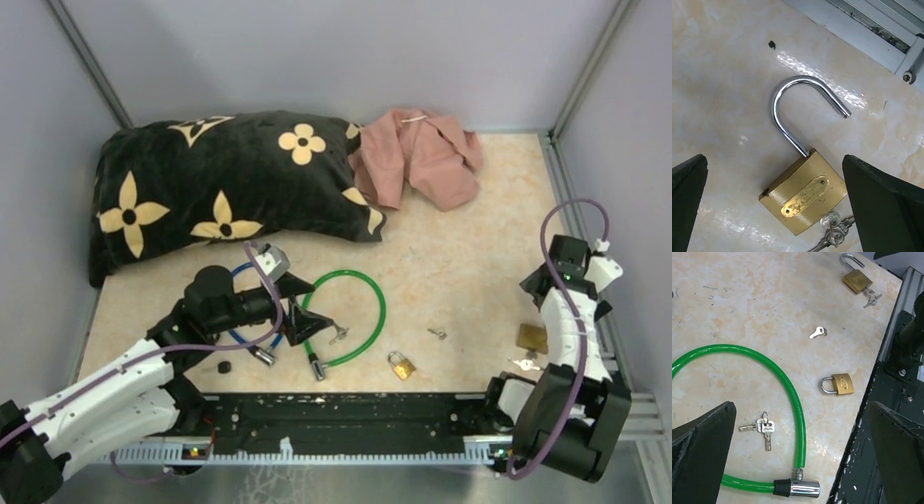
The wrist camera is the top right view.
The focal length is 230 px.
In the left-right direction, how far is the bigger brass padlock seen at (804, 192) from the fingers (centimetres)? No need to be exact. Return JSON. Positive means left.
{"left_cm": -2}

